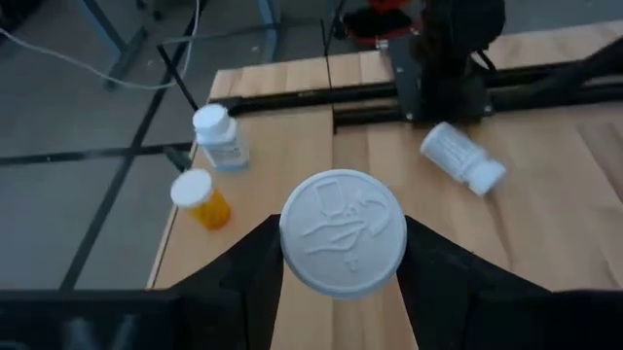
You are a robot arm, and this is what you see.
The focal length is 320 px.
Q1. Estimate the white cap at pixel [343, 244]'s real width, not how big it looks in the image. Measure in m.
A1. About 0.036m.

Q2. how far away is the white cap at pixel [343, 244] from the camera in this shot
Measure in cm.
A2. It's 9.0cm away.

